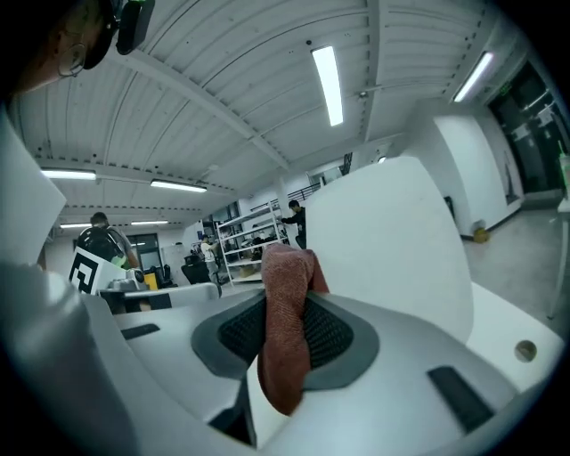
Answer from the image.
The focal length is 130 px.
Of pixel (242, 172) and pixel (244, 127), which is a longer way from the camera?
pixel (242, 172)
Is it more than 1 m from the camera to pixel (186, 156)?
Yes.
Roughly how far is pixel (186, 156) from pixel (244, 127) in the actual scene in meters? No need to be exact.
1.2
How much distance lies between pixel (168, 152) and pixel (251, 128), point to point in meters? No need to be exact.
1.5
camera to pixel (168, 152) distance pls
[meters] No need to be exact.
1.7
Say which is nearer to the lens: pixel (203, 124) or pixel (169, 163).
pixel (203, 124)
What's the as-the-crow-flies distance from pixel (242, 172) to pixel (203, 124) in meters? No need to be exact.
1.7
